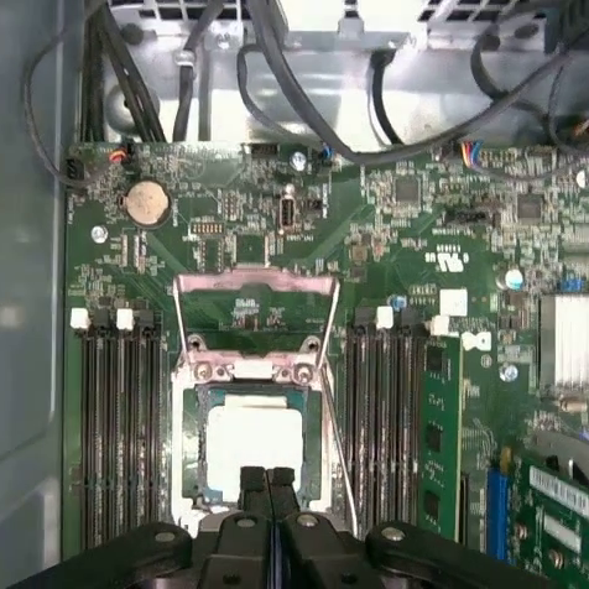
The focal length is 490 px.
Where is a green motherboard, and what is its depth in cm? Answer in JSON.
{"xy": [444, 270], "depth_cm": 23.2}
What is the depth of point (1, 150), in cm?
17.7
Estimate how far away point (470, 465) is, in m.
0.230
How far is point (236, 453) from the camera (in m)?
0.224
